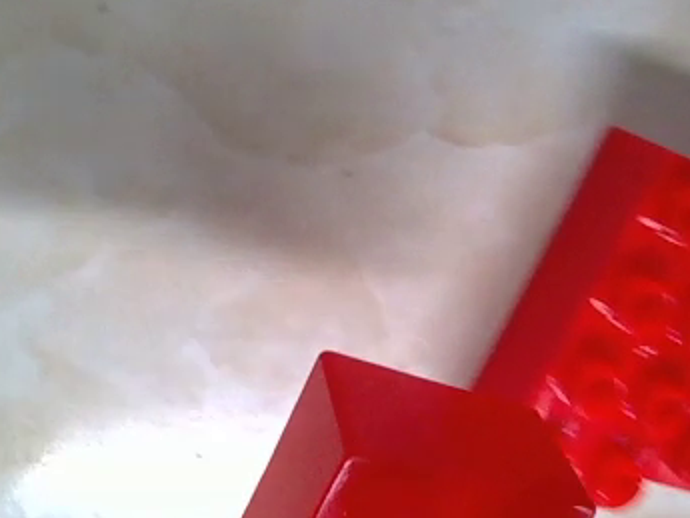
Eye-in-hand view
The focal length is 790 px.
depth to the larger red studded brick seen at [663, 325] = 12.8 cm
the spot at [161, 517] z distance from camera = 14.4 cm
farther from camera (the spot at [113, 109] vs the spot at [401, 507]) = the spot at [113, 109]
